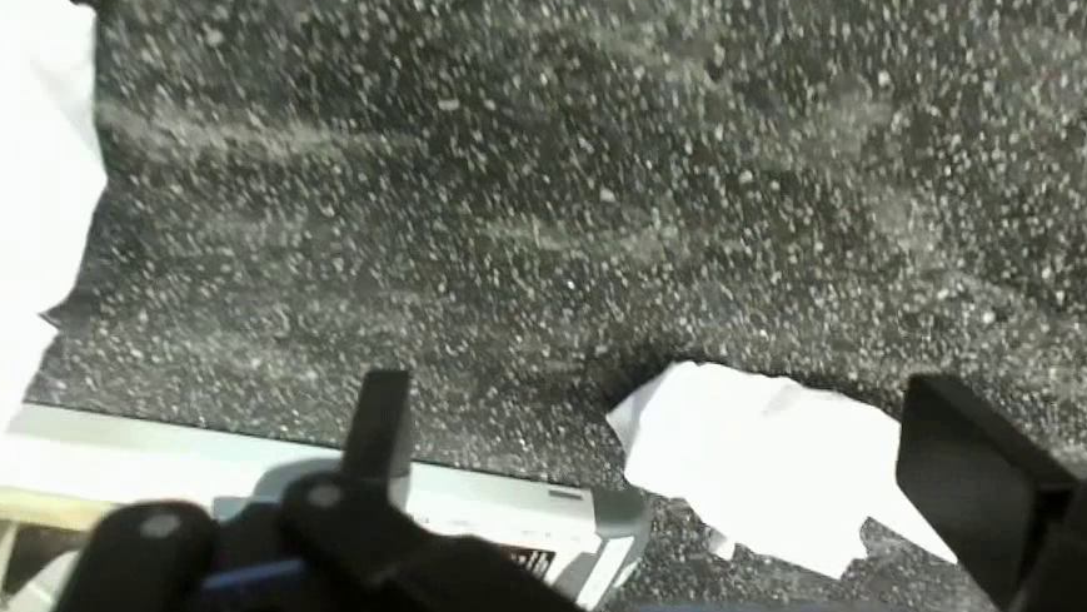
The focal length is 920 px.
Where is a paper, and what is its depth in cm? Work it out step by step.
Pixel: (761, 447)
Edges: (768, 555), (801, 387)
Apparent size = sqrt((801 - 768)^2 + (555 - 387)^2) = 171 px
True size: about 6.5 cm
Distance from the camera = focal length * true size / apparent size = 920 * 6.5 / 171 = 35.0 cm
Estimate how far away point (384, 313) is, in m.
0.342
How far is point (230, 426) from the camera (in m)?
0.375
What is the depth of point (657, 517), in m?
0.420
